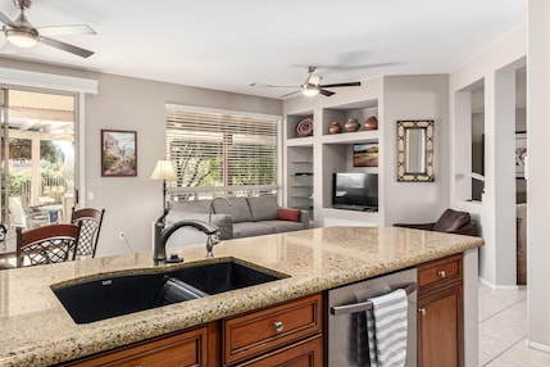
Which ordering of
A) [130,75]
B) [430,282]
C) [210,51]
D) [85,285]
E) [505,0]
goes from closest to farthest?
[85,285] < [430,282] < [505,0] < [210,51] < [130,75]

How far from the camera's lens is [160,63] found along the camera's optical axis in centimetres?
489

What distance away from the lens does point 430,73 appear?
576cm

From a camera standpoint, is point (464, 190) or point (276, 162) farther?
point (276, 162)

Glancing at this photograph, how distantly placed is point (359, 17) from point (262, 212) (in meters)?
3.94

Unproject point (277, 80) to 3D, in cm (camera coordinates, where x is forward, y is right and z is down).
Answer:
(596, 3, -160)

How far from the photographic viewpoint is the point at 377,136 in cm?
606

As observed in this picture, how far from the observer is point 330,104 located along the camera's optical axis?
672 centimetres

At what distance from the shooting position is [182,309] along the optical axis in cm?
118

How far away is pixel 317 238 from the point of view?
2387mm

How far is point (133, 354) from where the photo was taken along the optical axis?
1065 millimetres

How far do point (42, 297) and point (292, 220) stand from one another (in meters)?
5.58

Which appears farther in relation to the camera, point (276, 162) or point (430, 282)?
point (276, 162)

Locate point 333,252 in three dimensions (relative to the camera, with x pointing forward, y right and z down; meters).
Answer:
(2.00, 0.29, 0.34)

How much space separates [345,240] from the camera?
7.58 ft

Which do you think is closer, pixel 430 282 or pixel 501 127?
pixel 430 282

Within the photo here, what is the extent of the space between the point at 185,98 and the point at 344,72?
2498mm

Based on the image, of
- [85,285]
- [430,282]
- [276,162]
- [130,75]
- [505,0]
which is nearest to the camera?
[85,285]

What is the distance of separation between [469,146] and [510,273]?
1.78 meters

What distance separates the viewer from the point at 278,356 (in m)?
1.43

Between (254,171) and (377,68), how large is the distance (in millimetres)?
2936

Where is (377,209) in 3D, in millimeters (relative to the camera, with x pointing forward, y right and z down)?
(6191, 1562, 390)

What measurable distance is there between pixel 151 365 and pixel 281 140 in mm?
6648
